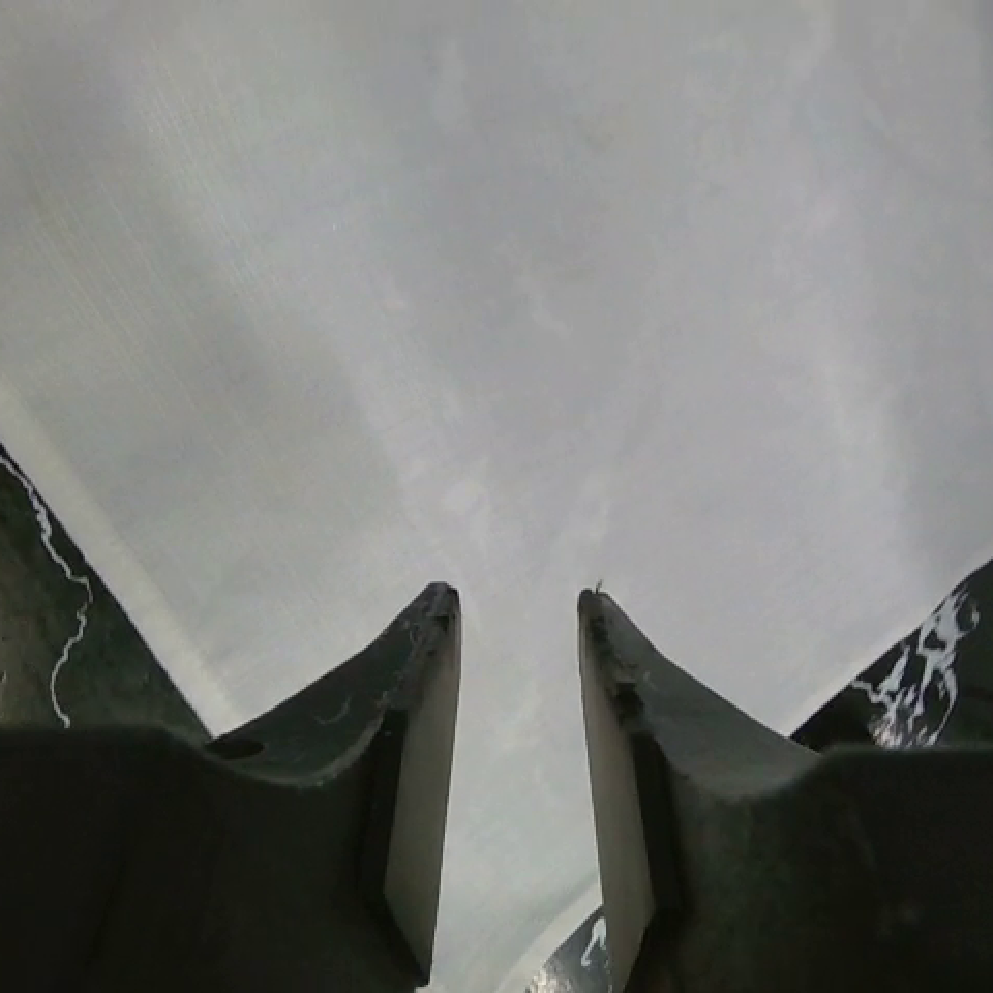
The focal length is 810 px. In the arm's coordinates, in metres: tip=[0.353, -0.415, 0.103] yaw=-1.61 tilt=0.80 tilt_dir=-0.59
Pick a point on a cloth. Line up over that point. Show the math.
Cloth: pixel (731, 311)
Spot straight below the gripper: (378, 516)
Offset right in the image ≈ 0.121 m
Offset up in the image ≈ 0.058 m
Image right, in the arm's axes = (cos(yaw), sin(yaw)) = (cos(-1.61), sin(-1.61)) = (-0.039, -0.999)
Image up, in the arm's axes = (-sin(yaw), cos(yaw)) = (0.999, -0.039)
Move = offset right * image right + offset up * image up = 0.121 * (-0.039, -0.999) + 0.058 * (0.999, -0.039) = (0.053, -0.123) m
New position = tip + move = (0.353, -0.415) + (0.053, -0.123) = (0.406, -0.538) m
Distance to move = sqrt(0.053^2 + (-0.123)^2) = 0.134 m
Lined up before moving (within 0.02 m)? 0.134 >= 0.02, so no
